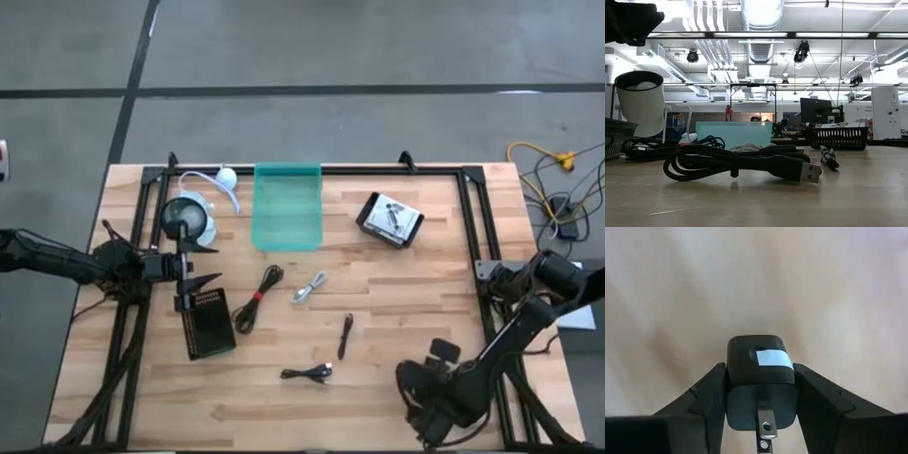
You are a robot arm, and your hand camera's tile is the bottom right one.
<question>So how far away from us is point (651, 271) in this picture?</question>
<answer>11.4 cm</answer>
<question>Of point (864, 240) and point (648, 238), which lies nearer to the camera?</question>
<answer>point (648, 238)</answer>
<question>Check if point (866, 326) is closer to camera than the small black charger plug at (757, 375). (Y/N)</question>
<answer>N</answer>
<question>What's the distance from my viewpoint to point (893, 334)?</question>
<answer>15.5 cm</answer>
